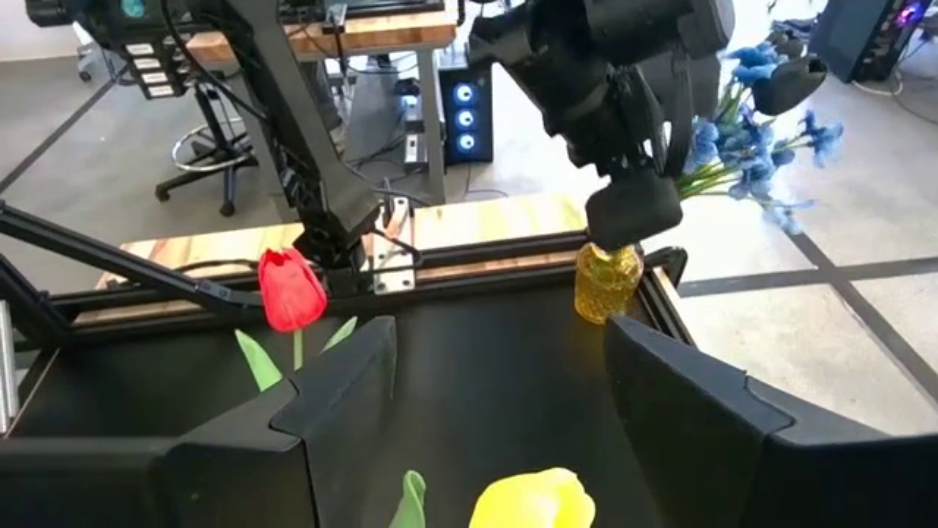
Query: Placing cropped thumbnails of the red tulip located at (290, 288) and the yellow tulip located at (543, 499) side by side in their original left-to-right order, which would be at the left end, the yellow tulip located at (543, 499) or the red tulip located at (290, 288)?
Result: the red tulip
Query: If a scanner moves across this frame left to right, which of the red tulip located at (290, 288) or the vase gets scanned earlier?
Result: the red tulip
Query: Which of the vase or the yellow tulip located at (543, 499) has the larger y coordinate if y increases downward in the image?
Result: the yellow tulip
